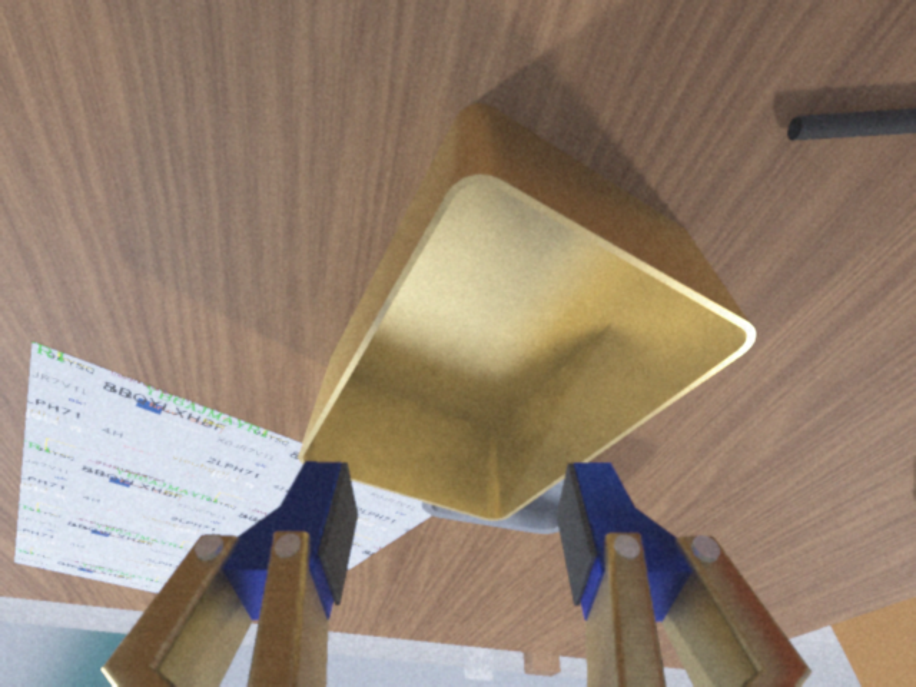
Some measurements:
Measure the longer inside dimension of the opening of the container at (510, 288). 12 centimeters.
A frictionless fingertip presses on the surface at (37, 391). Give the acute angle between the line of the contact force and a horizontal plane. 90°.
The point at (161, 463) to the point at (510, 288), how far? 22 centimeters.
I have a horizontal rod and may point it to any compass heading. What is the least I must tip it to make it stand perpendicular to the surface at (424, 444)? 0°.
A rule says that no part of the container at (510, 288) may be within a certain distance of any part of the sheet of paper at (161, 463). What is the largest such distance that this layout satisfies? 6 centimeters.
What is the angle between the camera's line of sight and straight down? 43°.
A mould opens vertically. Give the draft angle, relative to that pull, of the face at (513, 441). 0°.
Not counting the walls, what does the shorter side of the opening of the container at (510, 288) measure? 8 centimeters.
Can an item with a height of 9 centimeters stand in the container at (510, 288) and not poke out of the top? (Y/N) N.
